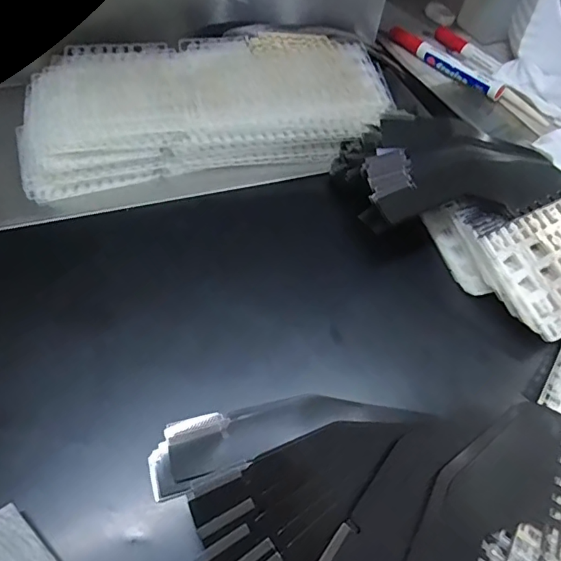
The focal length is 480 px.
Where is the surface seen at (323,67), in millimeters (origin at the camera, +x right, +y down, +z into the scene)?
(35, -174, 394)

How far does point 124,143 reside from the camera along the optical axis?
0.342 meters

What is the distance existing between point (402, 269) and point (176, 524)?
0.213 metres

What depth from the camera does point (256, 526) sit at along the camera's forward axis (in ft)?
0.707

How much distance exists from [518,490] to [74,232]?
30.0 cm

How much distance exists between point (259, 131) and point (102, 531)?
0.276 metres

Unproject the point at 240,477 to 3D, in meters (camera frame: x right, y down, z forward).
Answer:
(-0.019, 0.092, 0.224)

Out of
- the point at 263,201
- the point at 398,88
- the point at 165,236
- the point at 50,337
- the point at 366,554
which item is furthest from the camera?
the point at 398,88

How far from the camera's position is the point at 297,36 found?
1.338 feet

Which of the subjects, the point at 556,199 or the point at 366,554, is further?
the point at 556,199

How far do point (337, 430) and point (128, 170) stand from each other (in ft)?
0.776

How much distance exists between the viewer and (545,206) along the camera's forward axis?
0.326 metres

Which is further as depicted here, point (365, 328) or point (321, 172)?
point (321, 172)

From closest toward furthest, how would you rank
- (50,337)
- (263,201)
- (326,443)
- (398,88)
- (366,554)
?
(366,554), (326,443), (50,337), (263,201), (398,88)

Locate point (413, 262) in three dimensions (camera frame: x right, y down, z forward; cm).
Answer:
(9.4, -1.3, 34.1)

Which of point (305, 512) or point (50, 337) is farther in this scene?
point (50, 337)

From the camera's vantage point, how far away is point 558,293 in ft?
0.995

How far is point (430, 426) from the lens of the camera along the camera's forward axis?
25.4 cm

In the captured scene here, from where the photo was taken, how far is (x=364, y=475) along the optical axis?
230 millimetres

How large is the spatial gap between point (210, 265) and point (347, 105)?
0.173 m

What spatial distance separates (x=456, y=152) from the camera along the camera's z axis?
345mm

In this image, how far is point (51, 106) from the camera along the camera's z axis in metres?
0.352

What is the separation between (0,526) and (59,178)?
0.729 ft
